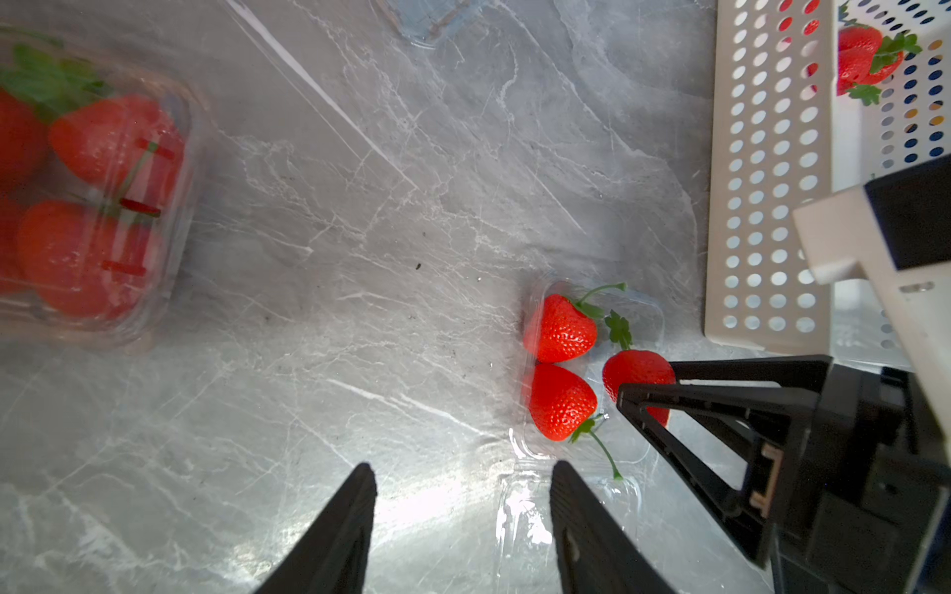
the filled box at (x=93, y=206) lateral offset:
left: 136 millimeters
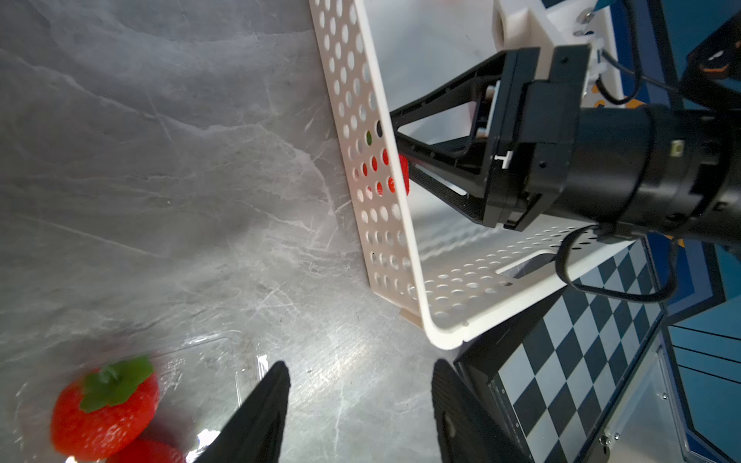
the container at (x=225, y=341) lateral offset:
left: 90 millimeters
